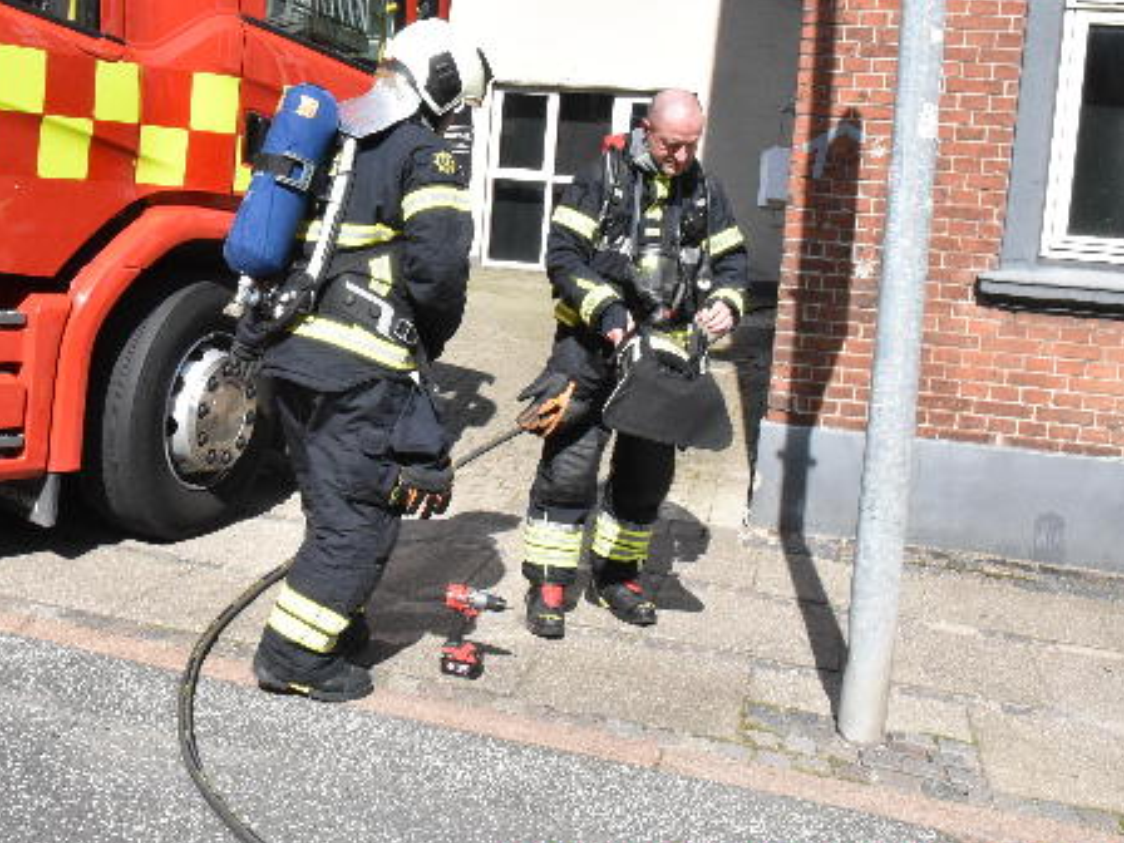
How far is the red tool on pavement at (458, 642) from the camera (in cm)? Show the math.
Edge pixels: (472, 586), (472, 679)
Real span: about 26.9 cm
Span in pixels = 679 - 586 = 93 px
Focal length: about 1510 px
Depth = focal length * real span / span in pixels = 1510 * 26.9 / 93 = 436.8 cm
